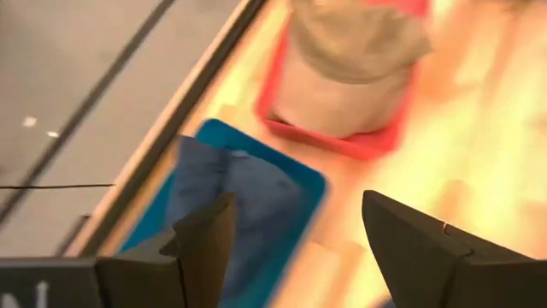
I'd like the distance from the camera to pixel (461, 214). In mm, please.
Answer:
366 millimetres
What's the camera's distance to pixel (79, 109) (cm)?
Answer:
146.0 centimetres
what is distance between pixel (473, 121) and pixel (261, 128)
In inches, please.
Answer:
12.4 inches
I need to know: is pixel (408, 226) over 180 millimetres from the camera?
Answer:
nope
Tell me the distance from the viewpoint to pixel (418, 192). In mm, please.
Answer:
380 millimetres
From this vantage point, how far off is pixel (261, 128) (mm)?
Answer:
427 millimetres
